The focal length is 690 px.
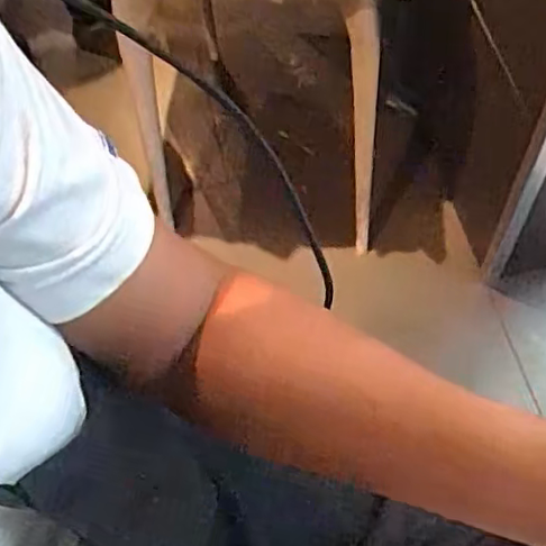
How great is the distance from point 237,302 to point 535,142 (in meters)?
0.702

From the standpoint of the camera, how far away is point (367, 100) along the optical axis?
42.36 inches

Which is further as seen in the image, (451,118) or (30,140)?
(451,118)

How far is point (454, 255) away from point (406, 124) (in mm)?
415

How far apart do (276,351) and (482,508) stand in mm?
123

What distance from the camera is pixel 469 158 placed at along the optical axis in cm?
156.0

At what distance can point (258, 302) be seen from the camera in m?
0.370

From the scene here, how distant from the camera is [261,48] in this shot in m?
1.636

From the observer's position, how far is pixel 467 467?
29.0 cm

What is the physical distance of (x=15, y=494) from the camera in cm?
24.1

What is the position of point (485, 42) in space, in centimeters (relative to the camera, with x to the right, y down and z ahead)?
(39.6, -42.8, 125.8)

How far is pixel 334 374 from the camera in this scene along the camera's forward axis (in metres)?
0.335

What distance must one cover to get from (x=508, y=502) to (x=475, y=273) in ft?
3.427

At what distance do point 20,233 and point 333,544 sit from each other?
393mm

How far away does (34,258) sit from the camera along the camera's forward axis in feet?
0.907

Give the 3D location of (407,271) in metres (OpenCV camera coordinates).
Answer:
(0.263, -0.003, 1.329)

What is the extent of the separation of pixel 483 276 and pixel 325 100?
526 millimetres

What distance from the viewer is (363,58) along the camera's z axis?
100.8 cm

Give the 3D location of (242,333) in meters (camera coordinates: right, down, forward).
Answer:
(-0.015, 0.031, 0.360)
